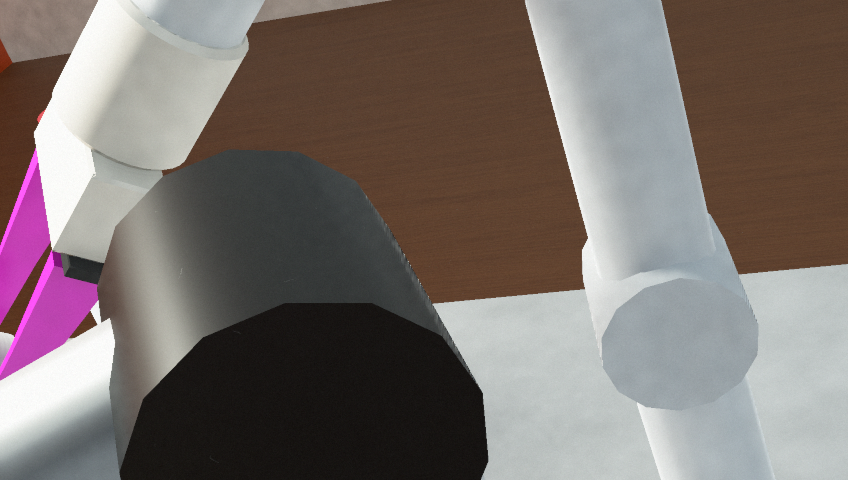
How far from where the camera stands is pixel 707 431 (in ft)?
2.25

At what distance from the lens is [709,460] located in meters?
0.69

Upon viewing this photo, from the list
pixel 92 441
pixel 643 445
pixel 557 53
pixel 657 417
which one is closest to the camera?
pixel 92 441

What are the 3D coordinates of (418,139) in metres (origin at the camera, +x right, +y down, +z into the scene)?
(-0.013, -0.239, 3.488)

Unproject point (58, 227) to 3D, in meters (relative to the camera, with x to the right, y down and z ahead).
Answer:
(-0.151, -0.005, 0.606)

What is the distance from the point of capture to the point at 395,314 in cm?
27.8

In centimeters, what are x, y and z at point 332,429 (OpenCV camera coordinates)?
(-1.8, 3.7, 28.5)

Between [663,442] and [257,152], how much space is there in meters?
0.41

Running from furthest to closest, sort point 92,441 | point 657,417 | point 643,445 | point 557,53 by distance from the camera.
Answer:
point 643,445, point 657,417, point 557,53, point 92,441

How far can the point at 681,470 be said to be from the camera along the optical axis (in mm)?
703

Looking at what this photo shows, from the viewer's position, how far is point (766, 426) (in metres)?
0.87

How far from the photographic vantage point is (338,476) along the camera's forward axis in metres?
0.29

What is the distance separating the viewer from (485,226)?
3029mm

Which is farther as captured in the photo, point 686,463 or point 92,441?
point 686,463

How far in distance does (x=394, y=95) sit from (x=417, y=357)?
349.6 cm

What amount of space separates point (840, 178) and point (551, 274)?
1.870ft

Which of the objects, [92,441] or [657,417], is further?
[657,417]

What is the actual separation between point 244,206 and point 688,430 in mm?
420

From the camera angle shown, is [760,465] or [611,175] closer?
[611,175]

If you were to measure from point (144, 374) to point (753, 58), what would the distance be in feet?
10.29

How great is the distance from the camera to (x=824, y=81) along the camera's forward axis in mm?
3086

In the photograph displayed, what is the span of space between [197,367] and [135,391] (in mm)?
16

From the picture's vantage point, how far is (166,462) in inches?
10.96
